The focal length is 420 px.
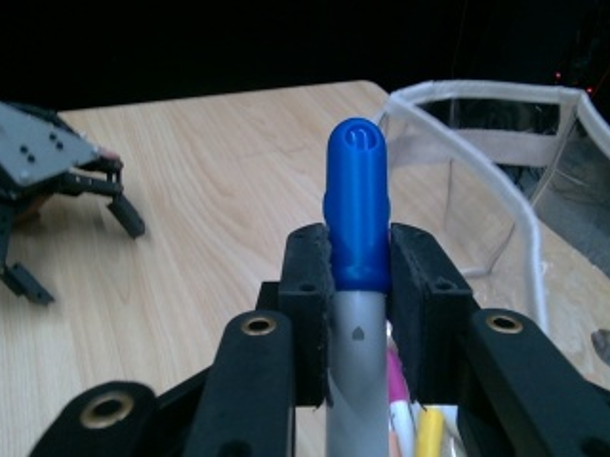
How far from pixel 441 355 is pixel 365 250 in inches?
1.23

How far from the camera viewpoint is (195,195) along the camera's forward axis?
45.8 centimetres

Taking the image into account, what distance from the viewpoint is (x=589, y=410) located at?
0.047 meters

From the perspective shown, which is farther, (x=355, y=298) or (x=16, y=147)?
(x=16, y=147)

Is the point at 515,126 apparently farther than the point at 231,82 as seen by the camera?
No

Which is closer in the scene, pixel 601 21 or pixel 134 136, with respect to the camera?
pixel 134 136

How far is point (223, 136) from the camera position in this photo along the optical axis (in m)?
0.544

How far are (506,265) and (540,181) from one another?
134mm

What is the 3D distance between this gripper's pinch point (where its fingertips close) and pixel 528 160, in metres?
0.271

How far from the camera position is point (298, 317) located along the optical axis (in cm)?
7.1

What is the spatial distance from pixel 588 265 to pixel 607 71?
162.7cm

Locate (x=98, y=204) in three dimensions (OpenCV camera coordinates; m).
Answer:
(-0.208, -0.024, 0.427)

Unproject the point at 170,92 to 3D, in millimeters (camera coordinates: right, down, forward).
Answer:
(-396, -404, 1242)

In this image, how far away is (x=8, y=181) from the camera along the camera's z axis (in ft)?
1.039

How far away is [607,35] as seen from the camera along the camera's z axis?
1.541 metres

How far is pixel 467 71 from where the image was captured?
151.7 centimetres

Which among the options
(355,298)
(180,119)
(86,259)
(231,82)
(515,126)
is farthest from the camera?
(231,82)

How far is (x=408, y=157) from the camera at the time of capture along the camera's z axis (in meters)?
0.308

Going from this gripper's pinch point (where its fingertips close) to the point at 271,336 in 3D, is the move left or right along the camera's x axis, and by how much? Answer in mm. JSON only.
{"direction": "left", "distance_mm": 19}

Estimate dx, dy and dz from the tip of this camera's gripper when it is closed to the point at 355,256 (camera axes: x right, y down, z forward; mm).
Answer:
(-2, 0, -17)

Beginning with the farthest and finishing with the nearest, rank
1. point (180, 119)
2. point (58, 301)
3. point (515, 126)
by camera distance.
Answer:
point (180, 119) > point (58, 301) > point (515, 126)

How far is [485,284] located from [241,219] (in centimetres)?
26.1

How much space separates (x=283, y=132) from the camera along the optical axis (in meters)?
0.571

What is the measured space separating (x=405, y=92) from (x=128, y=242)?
0.940ft

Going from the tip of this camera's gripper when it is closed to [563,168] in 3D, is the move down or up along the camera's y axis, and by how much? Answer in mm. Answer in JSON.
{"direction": "up", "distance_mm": 54}

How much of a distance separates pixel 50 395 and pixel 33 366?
0.092 feet

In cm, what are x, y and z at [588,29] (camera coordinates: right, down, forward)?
(108.3, -76.3, 152.5)
